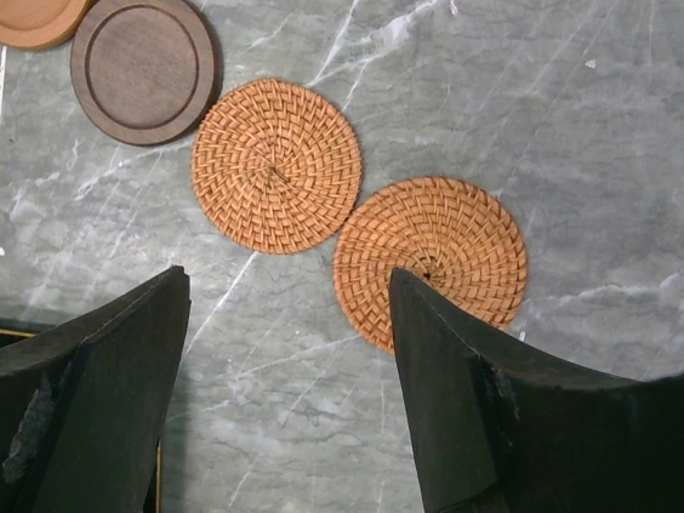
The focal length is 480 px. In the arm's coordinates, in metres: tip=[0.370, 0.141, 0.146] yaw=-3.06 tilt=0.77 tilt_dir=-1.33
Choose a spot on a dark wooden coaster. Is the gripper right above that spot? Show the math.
Dark wooden coaster: pixel (143, 64)
Where the gripper would land: (330, 227)
Error right in the picture ≈ -0.107 m
Error up in the picture ≈ 0.092 m
Picture right, in the arm's axes = (cos(yaw), sin(yaw)) = (cos(-3.06), sin(-3.06)) = (-0.997, -0.082)
Picture up, in the arm's axes = (-sin(yaw), cos(yaw)) = (0.082, -0.997)
Move = error right · picture right + error up · picture up = -0.107 · (-0.997, -0.082) + 0.092 · (0.082, -0.997) = (0.114, -0.083) m
Goal = tip + move = (0.370, 0.141) + (0.114, -0.083) = (0.484, 0.058) m
Length of the move = √(0.114² + (-0.083)²) = 0.141 m
Lined up (within 0.02 m)? 0.141 ≥ 0.02, so no
